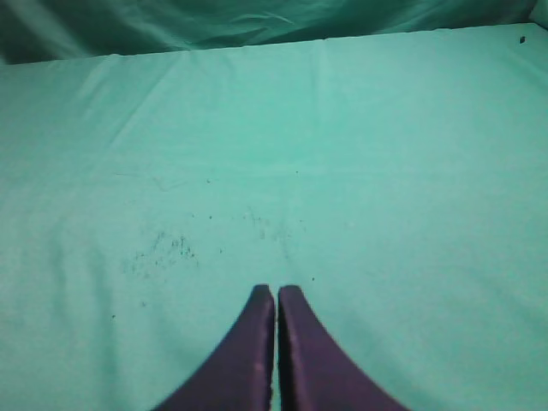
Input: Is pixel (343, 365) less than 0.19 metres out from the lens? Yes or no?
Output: yes
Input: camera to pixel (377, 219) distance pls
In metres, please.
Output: 0.326
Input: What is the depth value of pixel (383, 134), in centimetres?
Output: 42.1
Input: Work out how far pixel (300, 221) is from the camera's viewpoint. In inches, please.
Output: 13.2
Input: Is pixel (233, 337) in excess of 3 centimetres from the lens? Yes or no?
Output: yes
